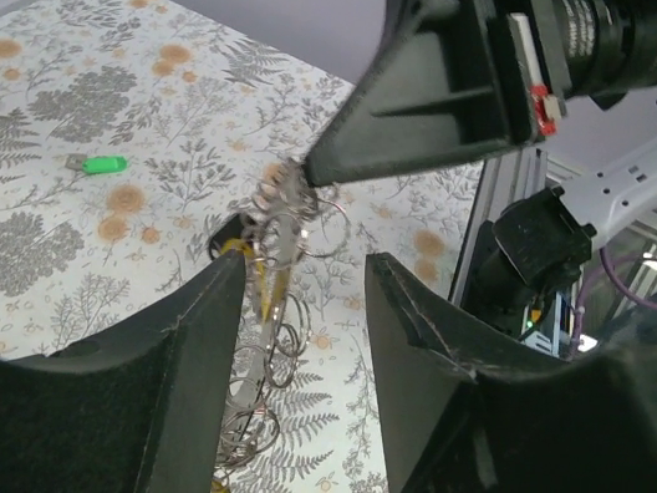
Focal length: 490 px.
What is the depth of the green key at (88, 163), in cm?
52.3
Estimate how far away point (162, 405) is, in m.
0.071
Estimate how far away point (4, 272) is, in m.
0.446
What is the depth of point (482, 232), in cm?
61.0
